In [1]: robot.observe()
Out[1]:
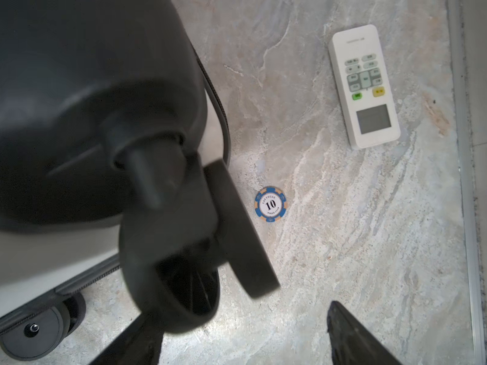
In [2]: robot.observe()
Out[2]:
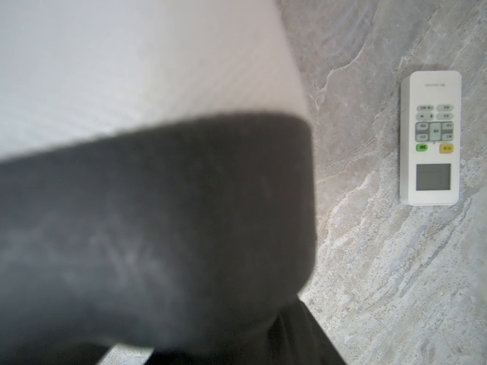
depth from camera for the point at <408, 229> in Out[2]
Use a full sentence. In camera coordinates, the point at <408, 229> in Out[2] has a depth of 23.8 centimetres.
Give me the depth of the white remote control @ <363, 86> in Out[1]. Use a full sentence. The scene depth at the white remote control @ <363, 86> in Out[1] is 25.3 centimetres.
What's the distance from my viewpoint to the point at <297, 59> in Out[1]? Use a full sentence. Along the camera's viewing axis, the point at <297, 59> in Out[1] is 27.2 centimetres out.
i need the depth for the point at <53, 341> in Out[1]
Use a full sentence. The distance between the lens and the point at <53, 341> in Out[1] is 19.6 centimetres.
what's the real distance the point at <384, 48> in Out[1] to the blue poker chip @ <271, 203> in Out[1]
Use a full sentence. distance from the point at <384, 48> in Out[1] to the blue poker chip @ <271, 203> in Out[1] is roughly 23.7 centimetres
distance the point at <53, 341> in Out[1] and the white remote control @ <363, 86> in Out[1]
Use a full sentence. Taking depth into account, the point at <53, 341> in Out[1] and the white remote control @ <363, 86> in Out[1] are 42.9 centimetres apart.
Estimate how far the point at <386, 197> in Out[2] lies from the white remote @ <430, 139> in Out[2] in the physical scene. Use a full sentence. The real-world distance between the white remote @ <430, 139> in Out[2] and the point at <386, 197> in Out[2] is approximately 6.9 centimetres.
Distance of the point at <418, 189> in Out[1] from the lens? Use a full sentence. The point at <418, 189> in Out[1] sits 26.5 centimetres from the camera.
